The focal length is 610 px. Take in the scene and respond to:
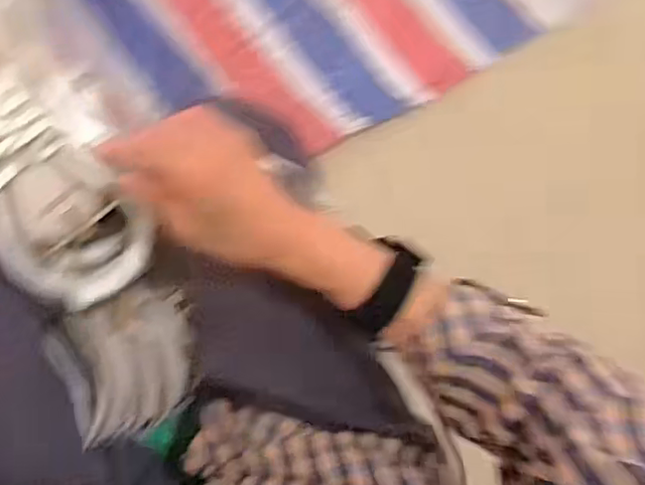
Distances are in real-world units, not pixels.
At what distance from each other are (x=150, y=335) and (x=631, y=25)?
0.866 metres

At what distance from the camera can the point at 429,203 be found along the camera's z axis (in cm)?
115.9

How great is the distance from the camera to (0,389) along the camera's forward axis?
16.23 inches

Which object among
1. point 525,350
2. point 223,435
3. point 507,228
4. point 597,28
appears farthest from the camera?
point 507,228

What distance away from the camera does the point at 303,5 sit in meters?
0.961

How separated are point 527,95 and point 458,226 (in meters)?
0.240

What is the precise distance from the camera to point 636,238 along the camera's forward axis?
105.6 centimetres

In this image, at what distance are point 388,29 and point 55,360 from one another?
2.434 ft

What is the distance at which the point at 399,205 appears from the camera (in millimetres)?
1161

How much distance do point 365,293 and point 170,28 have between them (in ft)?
2.082

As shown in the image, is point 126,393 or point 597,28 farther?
point 597,28

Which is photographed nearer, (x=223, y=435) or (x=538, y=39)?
(x=223, y=435)

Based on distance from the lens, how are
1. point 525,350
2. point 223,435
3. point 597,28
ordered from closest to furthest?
point 525,350, point 223,435, point 597,28

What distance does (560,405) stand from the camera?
362 millimetres

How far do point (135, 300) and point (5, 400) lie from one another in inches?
4.81

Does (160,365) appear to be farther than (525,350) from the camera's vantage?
Yes

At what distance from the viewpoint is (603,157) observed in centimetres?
106.2

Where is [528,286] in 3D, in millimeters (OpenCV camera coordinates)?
(335, 76, 1140)

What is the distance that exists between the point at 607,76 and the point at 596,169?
14.2 centimetres

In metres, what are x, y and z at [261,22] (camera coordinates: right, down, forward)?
(-0.101, -0.339, 0.937)

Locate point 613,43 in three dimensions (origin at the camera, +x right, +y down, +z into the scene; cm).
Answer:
(41.4, -29.5, 101.3)

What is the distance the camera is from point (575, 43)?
103.4cm

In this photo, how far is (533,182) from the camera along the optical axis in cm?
111.6
